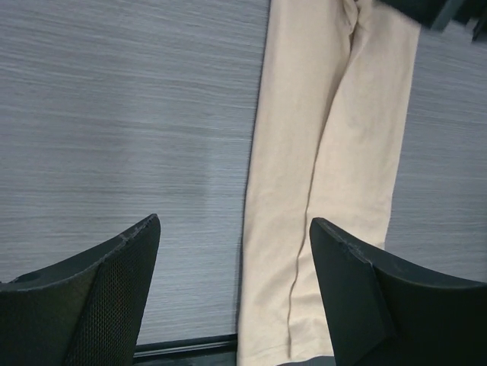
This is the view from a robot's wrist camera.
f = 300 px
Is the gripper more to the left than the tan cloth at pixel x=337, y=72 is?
Yes.
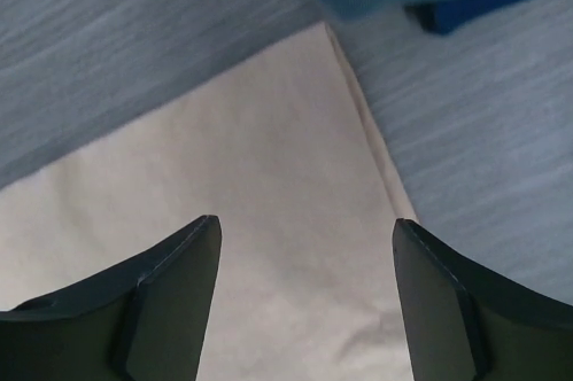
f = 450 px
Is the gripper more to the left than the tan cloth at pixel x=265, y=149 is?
No.
